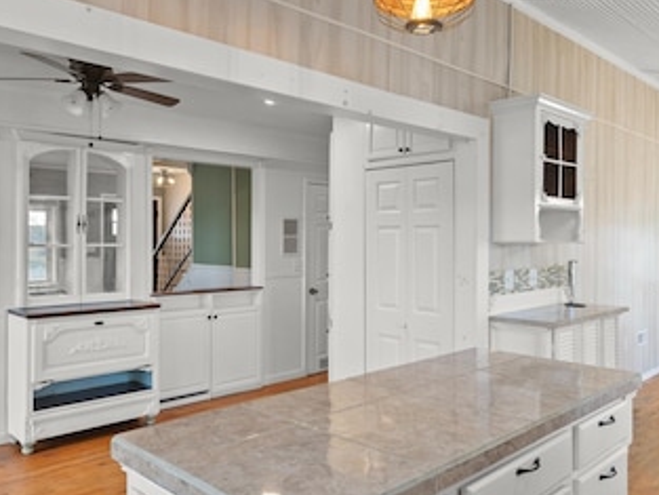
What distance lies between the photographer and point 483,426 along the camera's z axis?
1.66m

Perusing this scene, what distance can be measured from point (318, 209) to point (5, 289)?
10.4ft

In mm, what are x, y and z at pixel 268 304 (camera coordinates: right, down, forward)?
(-610, 553, 6014)

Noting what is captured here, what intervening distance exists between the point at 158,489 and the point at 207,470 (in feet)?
0.53

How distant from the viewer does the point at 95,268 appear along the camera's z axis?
15.3 feet

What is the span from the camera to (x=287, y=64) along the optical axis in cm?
255

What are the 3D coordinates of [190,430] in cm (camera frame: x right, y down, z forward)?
(-37, 48, 160)

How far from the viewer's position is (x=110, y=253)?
188 inches

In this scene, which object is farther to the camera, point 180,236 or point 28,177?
point 180,236

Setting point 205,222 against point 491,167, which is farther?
point 205,222

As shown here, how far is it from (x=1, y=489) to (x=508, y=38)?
4.20 meters

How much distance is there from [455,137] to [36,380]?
3123mm

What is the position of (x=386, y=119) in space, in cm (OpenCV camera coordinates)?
(27, -63, 306)

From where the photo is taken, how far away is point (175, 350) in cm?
527

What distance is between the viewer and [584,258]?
514cm

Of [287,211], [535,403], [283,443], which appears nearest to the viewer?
[283,443]

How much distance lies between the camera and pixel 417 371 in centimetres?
236

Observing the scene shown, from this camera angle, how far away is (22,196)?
4178mm

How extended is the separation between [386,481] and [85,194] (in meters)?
3.88

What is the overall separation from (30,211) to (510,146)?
129 inches

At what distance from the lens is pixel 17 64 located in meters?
3.76

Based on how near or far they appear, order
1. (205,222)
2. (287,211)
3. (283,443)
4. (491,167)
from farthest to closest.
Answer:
1. (205,222)
2. (287,211)
3. (491,167)
4. (283,443)

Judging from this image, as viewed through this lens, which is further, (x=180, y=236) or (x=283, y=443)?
(x=180, y=236)
